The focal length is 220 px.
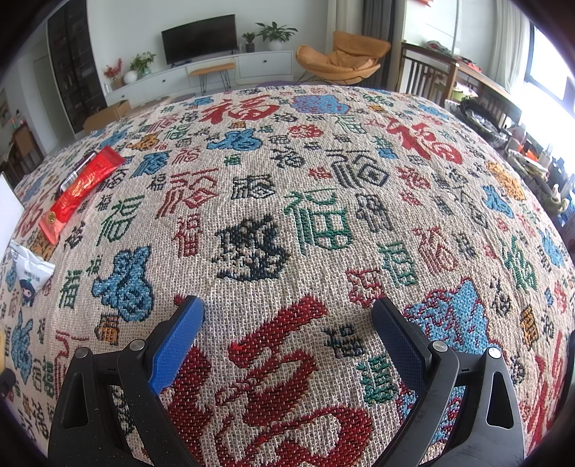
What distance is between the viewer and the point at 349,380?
0.284 ft

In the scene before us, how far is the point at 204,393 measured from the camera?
0.08 m

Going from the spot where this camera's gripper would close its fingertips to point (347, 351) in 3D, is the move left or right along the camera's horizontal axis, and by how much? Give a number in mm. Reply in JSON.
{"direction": "right", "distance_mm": 30}

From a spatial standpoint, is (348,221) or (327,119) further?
(327,119)

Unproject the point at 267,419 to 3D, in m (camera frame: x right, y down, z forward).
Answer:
(-0.008, 0.083, 0.077)

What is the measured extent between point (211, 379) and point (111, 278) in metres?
0.10

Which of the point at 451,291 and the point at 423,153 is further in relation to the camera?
the point at 423,153

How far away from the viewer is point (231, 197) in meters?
0.16

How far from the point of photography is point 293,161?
186 mm

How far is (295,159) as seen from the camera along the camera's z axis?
0.19 m

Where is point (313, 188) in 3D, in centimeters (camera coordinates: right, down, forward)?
(2.2, -3.8, 16.4)

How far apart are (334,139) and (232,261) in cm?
16.4

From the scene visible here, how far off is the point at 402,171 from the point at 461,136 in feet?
0.75

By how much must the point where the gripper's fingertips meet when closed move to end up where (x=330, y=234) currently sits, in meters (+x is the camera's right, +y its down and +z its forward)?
(0.028, -0.039, 0.009)

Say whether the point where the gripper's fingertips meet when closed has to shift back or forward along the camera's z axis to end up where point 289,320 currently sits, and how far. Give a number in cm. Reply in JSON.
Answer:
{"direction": "back", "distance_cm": 2.3}

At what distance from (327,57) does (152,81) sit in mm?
1915

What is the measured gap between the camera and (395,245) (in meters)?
0.13

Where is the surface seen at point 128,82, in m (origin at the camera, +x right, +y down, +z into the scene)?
(-1.865, -1.870, 1.657)

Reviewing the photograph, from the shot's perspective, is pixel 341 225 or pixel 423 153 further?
pixel 423 153

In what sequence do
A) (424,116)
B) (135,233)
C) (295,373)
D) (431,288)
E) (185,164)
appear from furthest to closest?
(424,116) > (185,164) > (135,233) > (431,288) > (295,373)

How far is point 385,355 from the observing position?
9.3cm

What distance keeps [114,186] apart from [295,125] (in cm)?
21.4

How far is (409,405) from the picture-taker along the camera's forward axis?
74 mm

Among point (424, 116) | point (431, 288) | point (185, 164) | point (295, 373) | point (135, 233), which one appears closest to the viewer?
point (295, 373)

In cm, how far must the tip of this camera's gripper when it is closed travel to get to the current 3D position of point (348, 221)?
6.5

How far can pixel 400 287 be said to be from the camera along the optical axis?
4.51 inches

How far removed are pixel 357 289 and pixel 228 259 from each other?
3.02 inches
